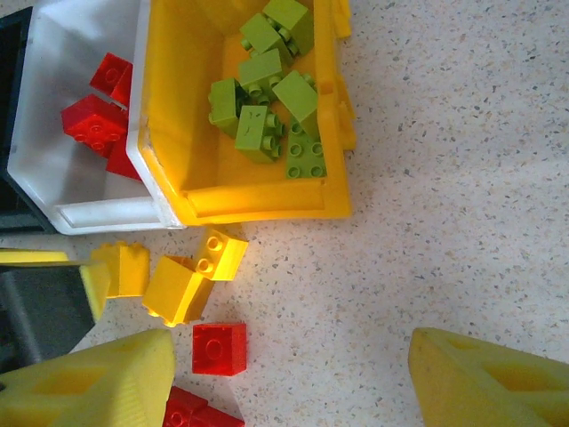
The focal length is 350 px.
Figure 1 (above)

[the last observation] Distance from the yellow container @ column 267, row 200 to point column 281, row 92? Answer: approx. 2.7in
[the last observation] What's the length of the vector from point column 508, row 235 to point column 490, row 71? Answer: approx. 4.2in
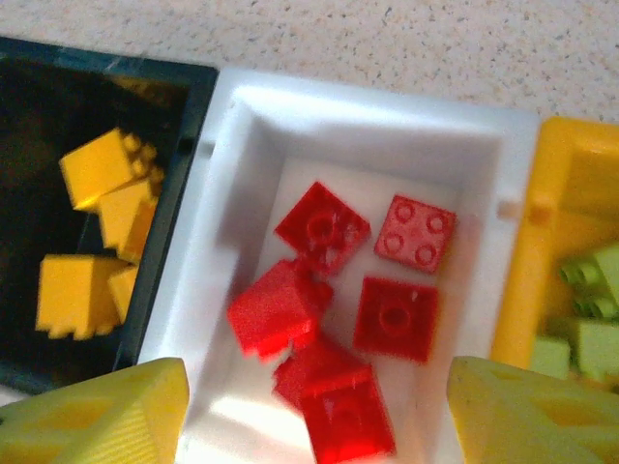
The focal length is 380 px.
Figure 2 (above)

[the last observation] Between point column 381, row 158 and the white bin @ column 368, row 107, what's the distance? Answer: approx. 1.7in
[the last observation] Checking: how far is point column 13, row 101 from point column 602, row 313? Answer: approx. 11.3in
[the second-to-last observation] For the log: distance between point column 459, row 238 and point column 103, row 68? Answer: approx. 11.8in
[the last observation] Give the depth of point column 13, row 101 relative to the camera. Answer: approx. 7.3in
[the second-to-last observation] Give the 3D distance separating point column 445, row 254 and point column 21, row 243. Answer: approx. 15.4in
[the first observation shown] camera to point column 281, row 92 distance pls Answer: approx. 8.5in
